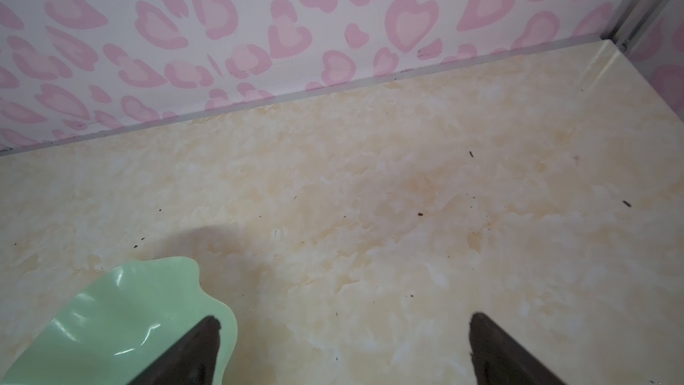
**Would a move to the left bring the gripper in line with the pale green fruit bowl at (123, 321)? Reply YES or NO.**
YES

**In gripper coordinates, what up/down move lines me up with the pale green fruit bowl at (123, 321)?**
14.9 centimetres down

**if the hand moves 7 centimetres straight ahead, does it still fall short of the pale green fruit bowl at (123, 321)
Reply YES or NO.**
YES

